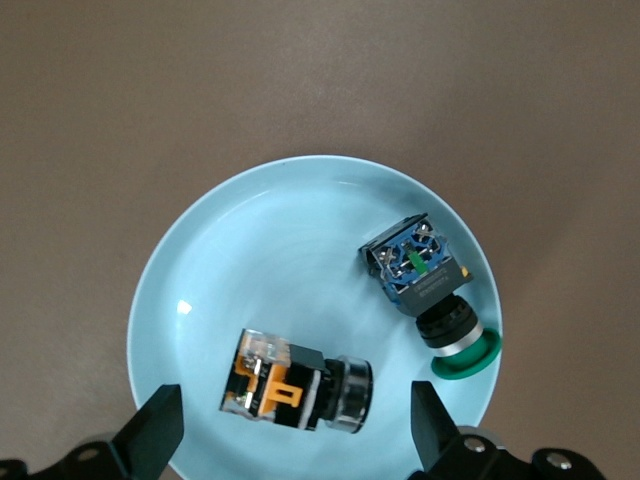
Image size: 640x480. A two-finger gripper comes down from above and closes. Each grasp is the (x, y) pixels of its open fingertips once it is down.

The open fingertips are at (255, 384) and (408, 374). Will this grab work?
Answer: No

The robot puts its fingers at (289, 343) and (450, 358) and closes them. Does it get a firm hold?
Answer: No

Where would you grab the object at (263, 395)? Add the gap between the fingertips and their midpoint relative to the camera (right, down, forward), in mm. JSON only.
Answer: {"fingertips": [[212, 361], [378, 388]], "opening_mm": 88, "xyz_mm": [-13, 68, 200]}

